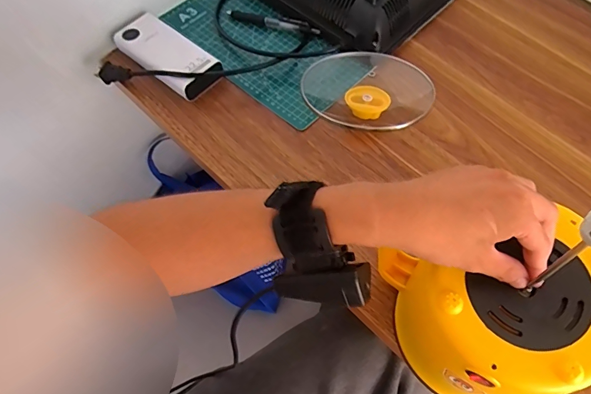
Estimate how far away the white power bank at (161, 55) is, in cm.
52.7
